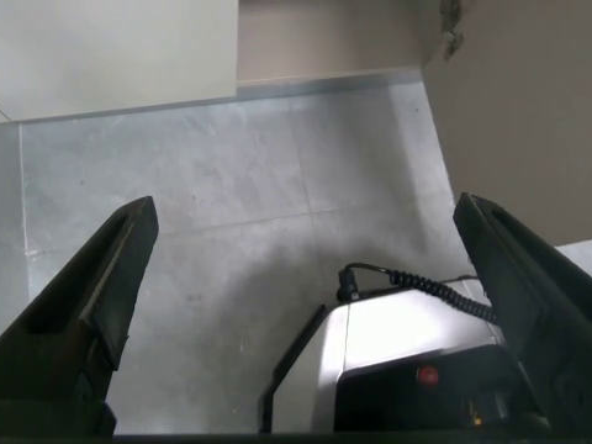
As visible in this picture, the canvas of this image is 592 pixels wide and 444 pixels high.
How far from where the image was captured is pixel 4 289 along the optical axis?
26.03 inches

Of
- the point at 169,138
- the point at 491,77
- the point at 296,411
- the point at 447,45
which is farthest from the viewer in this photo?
the point at 169,138

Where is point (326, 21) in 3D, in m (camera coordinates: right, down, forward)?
(0.059, -0.382, 0.770)

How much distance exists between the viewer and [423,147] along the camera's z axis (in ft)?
3.050

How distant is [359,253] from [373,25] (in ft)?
1.478

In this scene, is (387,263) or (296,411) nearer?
(296,411)

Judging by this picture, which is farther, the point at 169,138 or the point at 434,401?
the point at 169,138

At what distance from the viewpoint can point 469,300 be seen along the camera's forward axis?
0.579 m

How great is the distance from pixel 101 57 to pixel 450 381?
679 millimetres

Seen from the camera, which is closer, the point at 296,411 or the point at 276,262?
the point at 296,411

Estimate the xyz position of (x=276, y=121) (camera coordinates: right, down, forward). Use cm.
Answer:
(-4.0, -22.1, 88.6)

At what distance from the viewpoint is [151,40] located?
1.887 ft

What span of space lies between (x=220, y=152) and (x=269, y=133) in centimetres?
11.5

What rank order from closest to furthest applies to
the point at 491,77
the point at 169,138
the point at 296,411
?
1. the point at 296,411
2. the point at 491,77
3. the point at 169,138

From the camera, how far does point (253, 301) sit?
2.611ft

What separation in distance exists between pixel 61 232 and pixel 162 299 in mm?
242

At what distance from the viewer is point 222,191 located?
2.753 feet

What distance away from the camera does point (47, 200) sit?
0.781 m

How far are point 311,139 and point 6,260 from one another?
24.91 inches

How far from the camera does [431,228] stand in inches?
34.96

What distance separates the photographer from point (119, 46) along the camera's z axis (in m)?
0.570

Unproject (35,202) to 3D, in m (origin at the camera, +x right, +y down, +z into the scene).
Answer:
(-0.515, -0.038, 0.774)

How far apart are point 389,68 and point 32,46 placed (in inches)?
23.41
